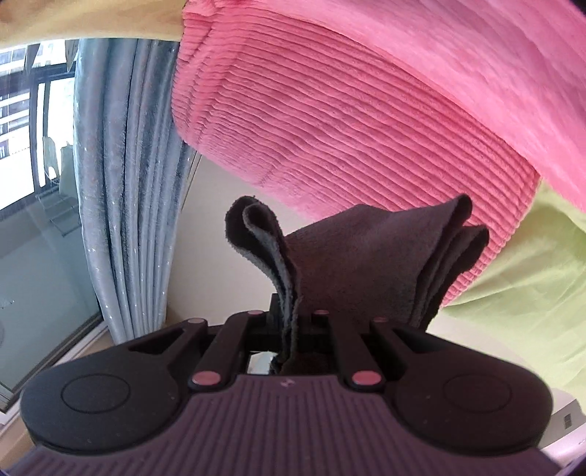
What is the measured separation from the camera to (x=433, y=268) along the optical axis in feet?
0.370

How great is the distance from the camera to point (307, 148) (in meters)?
0.519

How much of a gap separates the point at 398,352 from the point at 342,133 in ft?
1.541

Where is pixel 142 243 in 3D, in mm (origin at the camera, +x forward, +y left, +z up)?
(958, 550, -26)

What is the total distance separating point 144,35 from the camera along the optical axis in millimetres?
404

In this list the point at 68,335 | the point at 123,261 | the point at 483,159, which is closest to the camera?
the point at 483,159

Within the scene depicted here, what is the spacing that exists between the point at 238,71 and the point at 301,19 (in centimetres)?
17.8

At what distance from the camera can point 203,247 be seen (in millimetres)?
1335

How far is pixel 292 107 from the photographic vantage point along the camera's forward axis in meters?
0.483

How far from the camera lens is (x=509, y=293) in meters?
0.511

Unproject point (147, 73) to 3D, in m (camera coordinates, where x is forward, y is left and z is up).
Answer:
(0.523, 0.338, 0.402)

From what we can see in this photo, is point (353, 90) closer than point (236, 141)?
Yes

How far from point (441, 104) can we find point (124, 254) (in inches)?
42.24

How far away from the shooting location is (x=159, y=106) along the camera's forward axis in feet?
2.089

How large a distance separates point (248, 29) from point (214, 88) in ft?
0.511

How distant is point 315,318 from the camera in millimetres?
100

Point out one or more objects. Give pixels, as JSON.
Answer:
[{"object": "dark grey cloth", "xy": [352, 256]}]

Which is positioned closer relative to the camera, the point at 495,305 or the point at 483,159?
the point at 483,159
